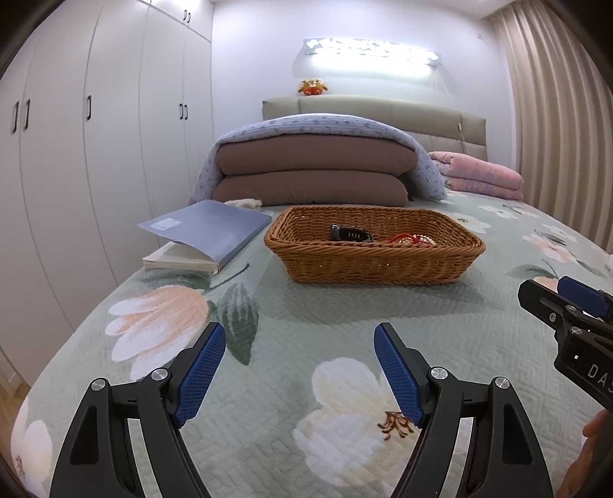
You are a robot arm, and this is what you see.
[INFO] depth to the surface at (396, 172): 67.9 centimetres
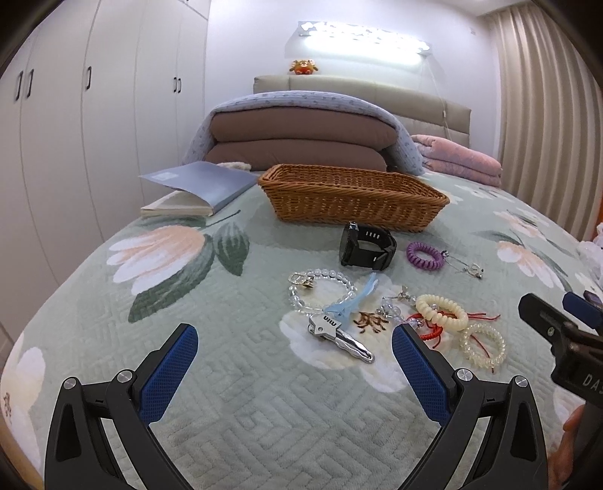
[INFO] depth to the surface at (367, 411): 11.3 centimetres
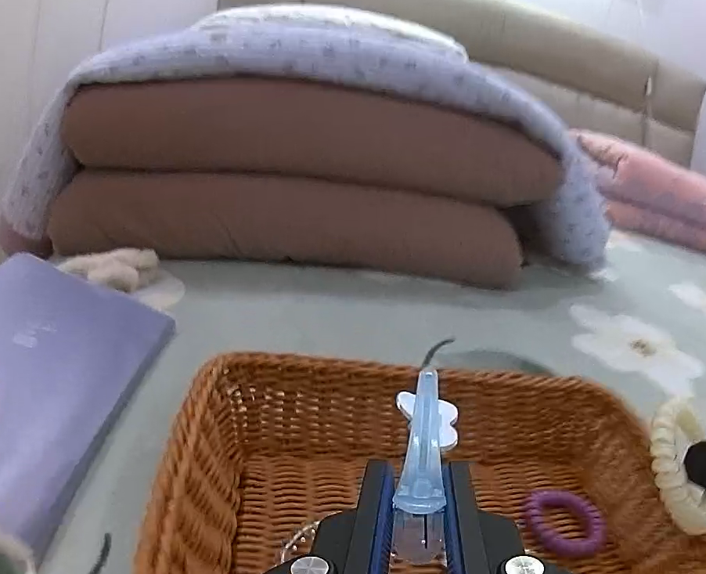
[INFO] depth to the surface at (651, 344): 53.2 centimetres
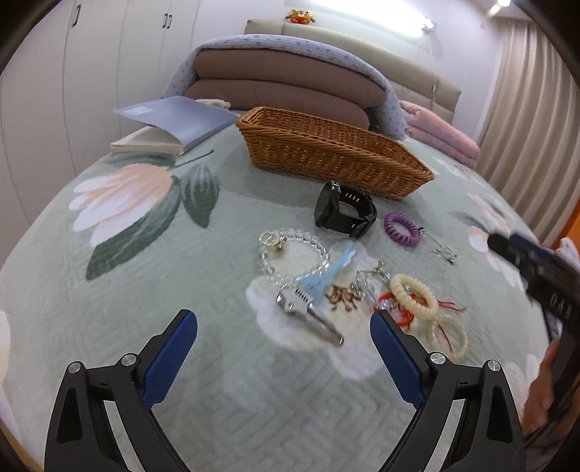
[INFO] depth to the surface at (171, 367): 7.7 centimetres
